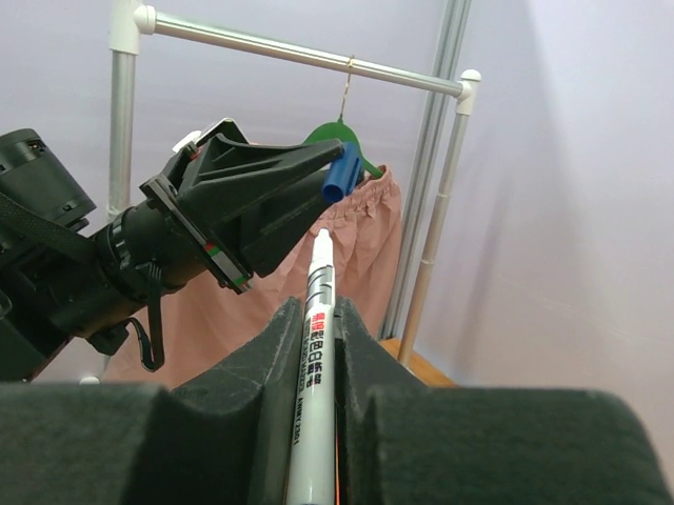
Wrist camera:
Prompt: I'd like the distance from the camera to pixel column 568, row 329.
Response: 0.725 meters.

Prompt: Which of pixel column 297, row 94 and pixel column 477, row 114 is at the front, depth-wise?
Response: Pixel column 297, row 94.

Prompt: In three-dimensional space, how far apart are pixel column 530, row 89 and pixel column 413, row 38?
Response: 0.228 meters.

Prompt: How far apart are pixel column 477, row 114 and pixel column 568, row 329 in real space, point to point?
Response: 0.415 meters.

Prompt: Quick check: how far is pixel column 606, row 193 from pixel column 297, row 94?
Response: 0.496 meters.

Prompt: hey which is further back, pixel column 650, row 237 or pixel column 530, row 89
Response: Pixel column 530, row 89.

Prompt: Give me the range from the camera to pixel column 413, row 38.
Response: 0.816 meters.

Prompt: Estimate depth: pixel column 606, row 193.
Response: 0.665 meters.

